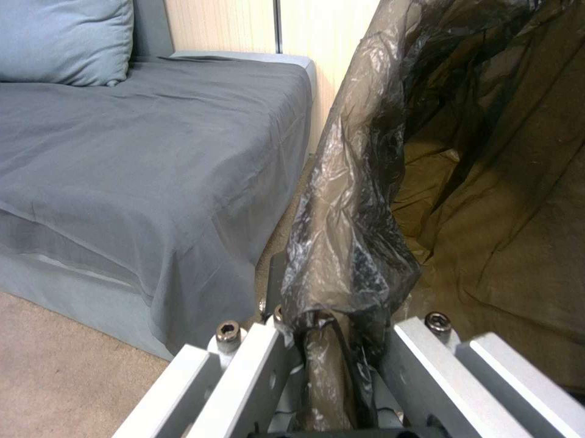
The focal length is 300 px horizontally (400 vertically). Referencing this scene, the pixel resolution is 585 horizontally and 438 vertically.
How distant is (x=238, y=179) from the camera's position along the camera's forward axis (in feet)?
1.693

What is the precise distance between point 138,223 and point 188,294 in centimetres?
10.0

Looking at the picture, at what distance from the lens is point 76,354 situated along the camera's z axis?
2.022ft

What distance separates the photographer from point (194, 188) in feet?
1.460

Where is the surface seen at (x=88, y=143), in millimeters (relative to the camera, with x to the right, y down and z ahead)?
(-388, -115, 566)

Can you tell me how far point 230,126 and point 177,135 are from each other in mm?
102

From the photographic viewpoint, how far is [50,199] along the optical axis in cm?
44.5

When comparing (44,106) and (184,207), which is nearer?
(184,207)

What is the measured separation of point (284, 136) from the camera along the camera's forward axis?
708 millimetres

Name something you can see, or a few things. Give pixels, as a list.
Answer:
- crinkly black bag (347, 244)

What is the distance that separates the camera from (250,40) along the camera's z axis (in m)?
1.017

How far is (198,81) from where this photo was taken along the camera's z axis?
816mm

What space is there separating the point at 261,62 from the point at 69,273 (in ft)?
2.136

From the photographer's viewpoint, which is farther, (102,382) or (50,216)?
(102,382)

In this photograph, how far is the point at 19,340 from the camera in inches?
25.33

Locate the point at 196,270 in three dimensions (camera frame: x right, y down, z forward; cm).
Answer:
(-13.4, 5.0, 42.3)

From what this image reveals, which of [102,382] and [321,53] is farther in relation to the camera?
[321,53]

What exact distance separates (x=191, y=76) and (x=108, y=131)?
0.308 metres
